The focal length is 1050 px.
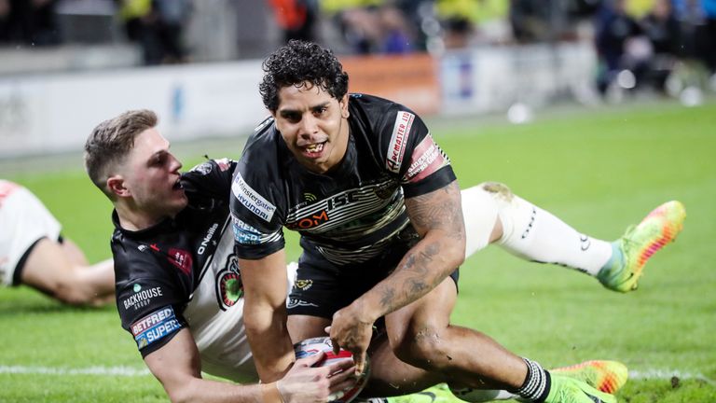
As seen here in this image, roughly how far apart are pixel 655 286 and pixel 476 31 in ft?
57.5

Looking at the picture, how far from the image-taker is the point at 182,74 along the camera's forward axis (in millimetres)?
17328

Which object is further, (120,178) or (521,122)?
(521,122)

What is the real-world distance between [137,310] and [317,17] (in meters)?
16.4

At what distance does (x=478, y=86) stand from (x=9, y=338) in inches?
640

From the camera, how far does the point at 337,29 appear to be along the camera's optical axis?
912 inches

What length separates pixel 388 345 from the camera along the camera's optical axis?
4793 millimetres

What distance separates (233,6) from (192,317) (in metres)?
16.7

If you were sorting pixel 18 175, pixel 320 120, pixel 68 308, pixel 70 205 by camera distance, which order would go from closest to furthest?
1. pixel 320 120
2. pixel 68 308
3. pixel 70 205
4. pixel 18 175

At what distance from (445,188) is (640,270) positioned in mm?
1945

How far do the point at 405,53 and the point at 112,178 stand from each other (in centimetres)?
1720

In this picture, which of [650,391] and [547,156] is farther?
[547,156]

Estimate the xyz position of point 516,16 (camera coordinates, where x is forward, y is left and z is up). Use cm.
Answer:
(2428, -365, 427)

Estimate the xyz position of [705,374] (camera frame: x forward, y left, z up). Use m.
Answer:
(5.32, -1.76, -0.87)

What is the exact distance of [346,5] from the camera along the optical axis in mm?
23031

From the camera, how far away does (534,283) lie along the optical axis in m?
7.85

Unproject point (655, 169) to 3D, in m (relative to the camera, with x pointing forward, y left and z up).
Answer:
(13.23, -3.74, 0.40)

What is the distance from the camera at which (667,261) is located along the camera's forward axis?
8.19 meters

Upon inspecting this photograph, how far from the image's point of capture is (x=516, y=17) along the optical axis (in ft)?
79.6

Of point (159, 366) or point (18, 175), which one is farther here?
point (18, 175)

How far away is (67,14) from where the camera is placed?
730 inches

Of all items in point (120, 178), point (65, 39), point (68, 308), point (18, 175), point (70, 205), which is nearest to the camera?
point (120, 178)

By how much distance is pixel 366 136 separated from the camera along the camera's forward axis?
4301 millimetres
